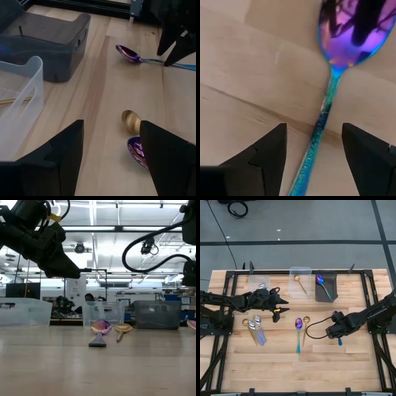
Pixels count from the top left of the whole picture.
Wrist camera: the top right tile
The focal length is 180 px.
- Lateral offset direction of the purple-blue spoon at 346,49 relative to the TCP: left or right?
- For alignment with the purple-blue spoon at 346,49, the direction of travel is right.
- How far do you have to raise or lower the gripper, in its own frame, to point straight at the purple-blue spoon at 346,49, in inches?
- In the end effector frame, the vertical misalignment between the approach axis and the purple-blue spoon at 346,49 is 1.8 inches up.
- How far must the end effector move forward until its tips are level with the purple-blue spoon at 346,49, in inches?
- To be level with the purple-blue spoon at 346,49, the gripper must still advance 0.5 inches.
